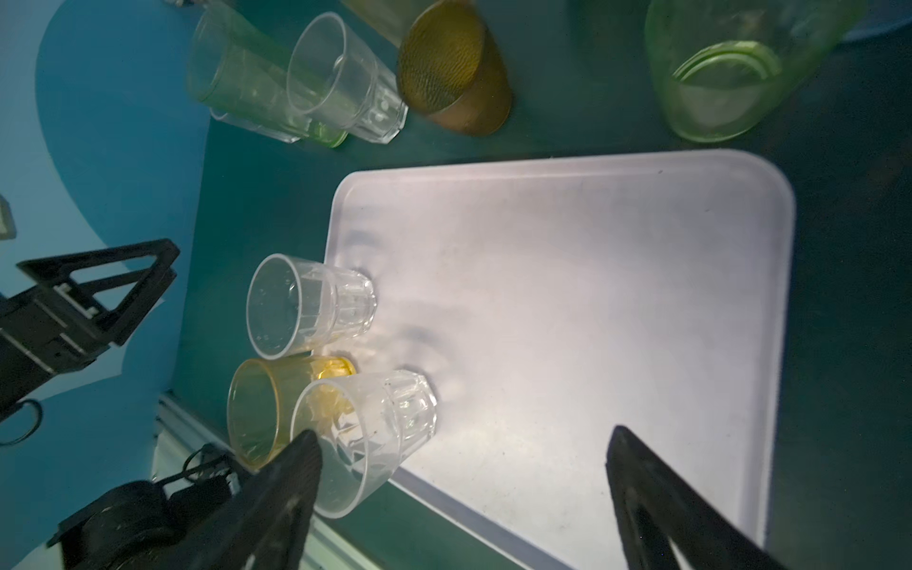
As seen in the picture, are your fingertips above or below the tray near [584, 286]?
Below.
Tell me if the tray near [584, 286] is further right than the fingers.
Yes.
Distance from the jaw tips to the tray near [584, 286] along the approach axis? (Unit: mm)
137
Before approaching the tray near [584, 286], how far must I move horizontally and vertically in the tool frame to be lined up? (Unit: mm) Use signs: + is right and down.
90, 23
